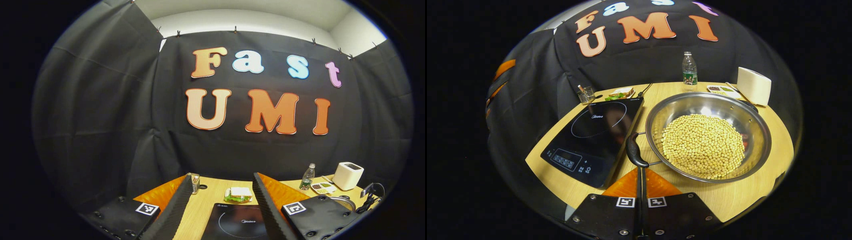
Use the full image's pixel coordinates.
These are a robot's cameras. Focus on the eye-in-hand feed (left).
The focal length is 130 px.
less depth (the surface at (192, 135) vs the surface at (230, 180)) = surface at (230, 180)
less depth (the surface at (126, 99) vs the surface at (268, 118)) = surface at (126, 99)
sensor-to-surface at (298, 123) distance (cm) = 70.5
3D distance between the surface at (230, 180) and the surface at (126, 99) (cm) = 87.6
estimated depth of the surface at (321, 70) (cm) = 65.9
camera-to-surface at (312, 73) distance (cm) = 68.5
Euclidean the surface at (268, 118)–the surface at (312, 73) (cm) = 54.9
